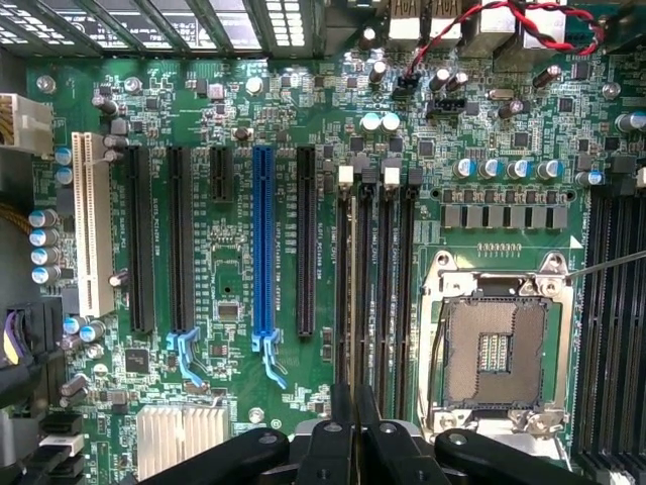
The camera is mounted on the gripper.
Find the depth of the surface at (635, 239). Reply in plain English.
Close to 7.7 inches.
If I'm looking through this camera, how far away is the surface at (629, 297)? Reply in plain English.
Depth: 7.8 inches.
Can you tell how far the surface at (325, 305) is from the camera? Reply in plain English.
About 7.9 inches from the camera.
